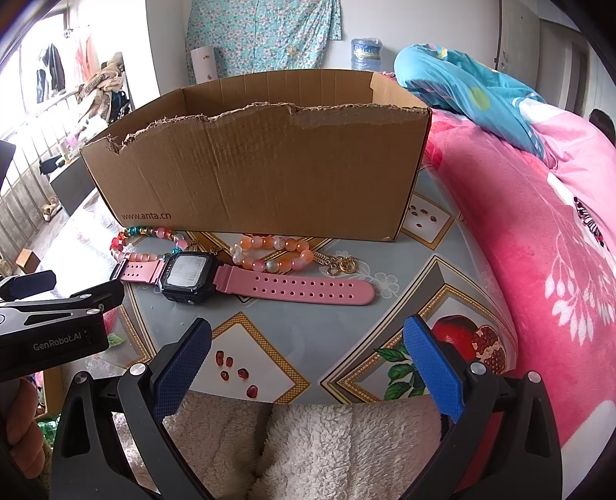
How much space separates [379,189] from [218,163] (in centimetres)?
11.3

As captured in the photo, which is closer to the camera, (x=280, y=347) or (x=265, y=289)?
(x=280, y=347)

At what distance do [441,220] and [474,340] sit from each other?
0.414ft

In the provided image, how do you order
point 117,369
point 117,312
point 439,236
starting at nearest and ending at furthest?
point 117,369, point 117,312, point 439,236

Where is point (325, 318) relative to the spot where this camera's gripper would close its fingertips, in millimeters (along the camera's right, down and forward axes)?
(12, 6, 22)

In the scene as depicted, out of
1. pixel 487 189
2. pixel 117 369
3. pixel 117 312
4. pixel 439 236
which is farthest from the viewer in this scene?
pixel 487 189

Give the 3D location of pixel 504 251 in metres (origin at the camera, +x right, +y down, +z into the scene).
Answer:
(0.207, -0.003, 0.181)

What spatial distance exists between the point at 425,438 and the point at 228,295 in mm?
168

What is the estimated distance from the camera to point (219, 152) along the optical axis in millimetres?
141

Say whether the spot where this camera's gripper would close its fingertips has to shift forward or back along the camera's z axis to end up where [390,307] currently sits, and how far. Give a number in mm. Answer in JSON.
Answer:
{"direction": "forward", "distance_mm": 25}

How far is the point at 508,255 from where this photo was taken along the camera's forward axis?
6.95 inches

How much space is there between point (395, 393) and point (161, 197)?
0.766ft

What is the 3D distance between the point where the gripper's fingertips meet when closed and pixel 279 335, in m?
0.03

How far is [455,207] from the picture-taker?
9.23 inches

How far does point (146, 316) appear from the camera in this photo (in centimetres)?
15.1

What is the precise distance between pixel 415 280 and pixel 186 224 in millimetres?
206

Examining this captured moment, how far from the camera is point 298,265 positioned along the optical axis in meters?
0.17

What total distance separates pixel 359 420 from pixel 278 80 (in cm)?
38.9

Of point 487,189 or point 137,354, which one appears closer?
point 137,354

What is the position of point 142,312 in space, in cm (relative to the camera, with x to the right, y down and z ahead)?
(-13.1, 4.6, 15.4)

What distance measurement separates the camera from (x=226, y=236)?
204 millimetres

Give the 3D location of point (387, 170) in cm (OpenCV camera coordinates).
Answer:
(5.3, -5.5, 14.1)

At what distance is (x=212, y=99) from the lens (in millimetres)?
292

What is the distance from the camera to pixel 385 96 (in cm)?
20.7

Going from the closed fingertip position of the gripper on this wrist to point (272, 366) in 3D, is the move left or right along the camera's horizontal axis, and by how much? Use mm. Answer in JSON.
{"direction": "left", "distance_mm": 21}

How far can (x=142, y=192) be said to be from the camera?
0.571 ft
